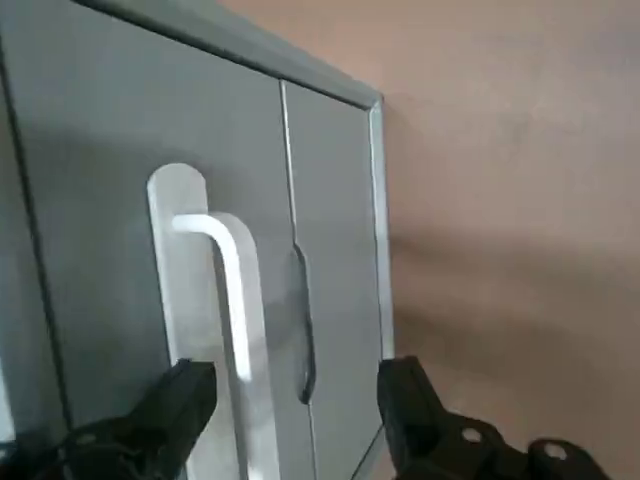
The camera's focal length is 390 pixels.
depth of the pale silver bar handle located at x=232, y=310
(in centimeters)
14.9 cm

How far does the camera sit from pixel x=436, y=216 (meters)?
0.366 m

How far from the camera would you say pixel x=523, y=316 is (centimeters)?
34.5 cm

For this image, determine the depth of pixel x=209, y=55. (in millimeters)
177 mm

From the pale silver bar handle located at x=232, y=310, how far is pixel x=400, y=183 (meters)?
0.266 m

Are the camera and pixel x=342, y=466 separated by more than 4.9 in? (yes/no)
yes

